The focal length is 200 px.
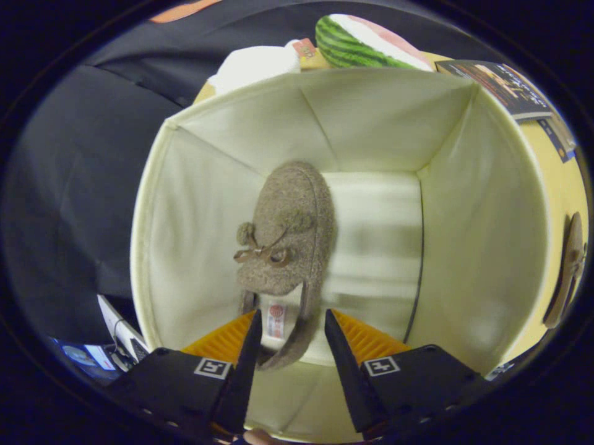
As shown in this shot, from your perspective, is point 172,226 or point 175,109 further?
point 175,109

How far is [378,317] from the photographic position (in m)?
0.17

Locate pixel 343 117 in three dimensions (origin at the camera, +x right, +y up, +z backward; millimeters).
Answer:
(29, 78, -108)

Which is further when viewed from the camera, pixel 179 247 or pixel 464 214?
pixel 179 247

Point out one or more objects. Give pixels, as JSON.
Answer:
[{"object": "open cream fabric storage box", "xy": [484, 204]}, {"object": "brown felt shoe", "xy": [286, 228]}, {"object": "dark booklet", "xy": [506, 86]}]

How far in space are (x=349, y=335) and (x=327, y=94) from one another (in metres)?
0.16

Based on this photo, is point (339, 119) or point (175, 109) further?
point (175, 109)

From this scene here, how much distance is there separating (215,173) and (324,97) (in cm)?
11.0

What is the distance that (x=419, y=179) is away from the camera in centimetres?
18.5

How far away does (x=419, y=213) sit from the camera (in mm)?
182

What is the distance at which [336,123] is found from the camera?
11.7 centimetres

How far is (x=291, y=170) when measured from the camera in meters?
0.17

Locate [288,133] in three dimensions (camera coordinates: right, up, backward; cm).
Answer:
(-0.7, 7.5, -13.3)

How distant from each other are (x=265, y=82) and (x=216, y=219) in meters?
0.13

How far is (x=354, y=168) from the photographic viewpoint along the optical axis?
19.6 centimetres

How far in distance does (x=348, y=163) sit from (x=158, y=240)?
0.586ft

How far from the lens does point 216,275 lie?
0.16 metres

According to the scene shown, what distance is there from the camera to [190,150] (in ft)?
0.41
